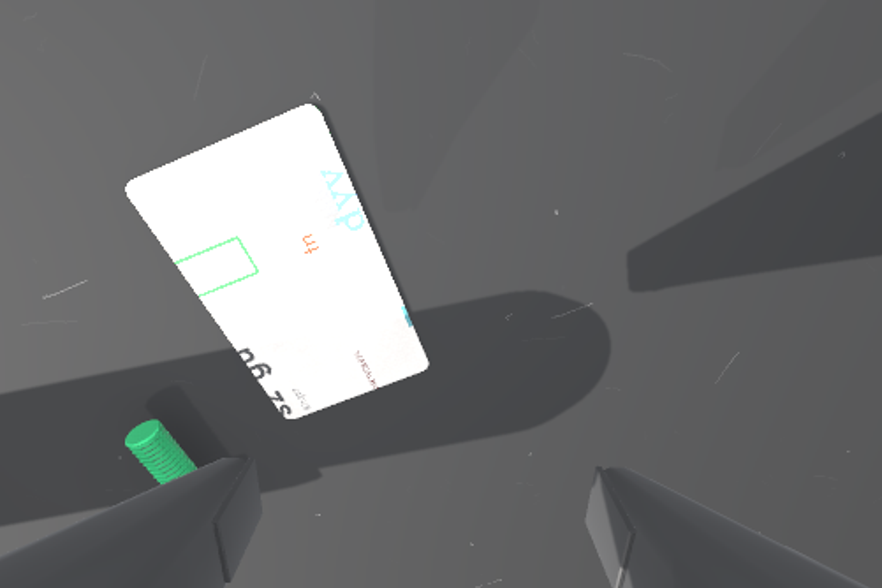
Distance from the fingertips to the surface at (391,553): 130 millimeters.
Aligning the claw with the card in the end effector's frame takes 41 millimeters to the left and 38 millimeters up.
Lining my fingers up with the surface at (881,129) takes a sideways move of 131 millimeters to the right.
Looking through the camera, the card is about 141 millimeters away.
Measured along the approach axis, the fingertips are short of the surface at (881,129) by 74 millimeters.
